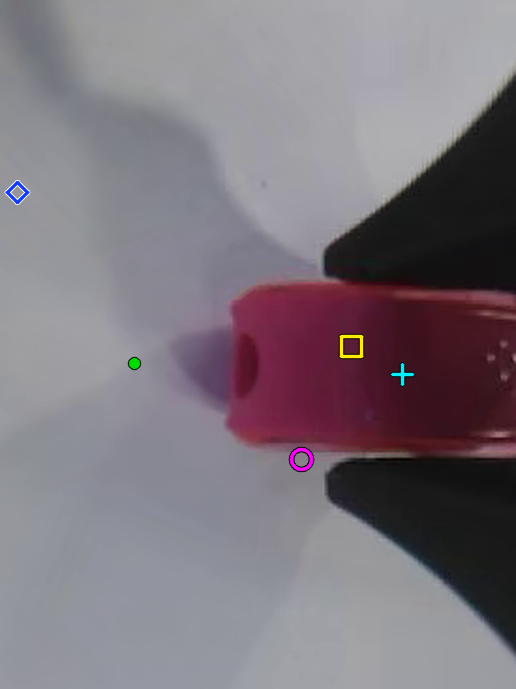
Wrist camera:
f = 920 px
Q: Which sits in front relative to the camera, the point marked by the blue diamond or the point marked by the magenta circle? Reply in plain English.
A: The nearer one is the point marked by the blue diamond.
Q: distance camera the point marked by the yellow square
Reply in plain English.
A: Estimated at 10.7 cm.
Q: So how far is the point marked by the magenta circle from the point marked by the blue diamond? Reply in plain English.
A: Somewhere around 5.5 cm.
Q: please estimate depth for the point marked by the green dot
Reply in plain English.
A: Around 12.1 cm.
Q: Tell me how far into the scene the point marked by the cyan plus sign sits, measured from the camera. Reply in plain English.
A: Somewhere near 10.7 cm.
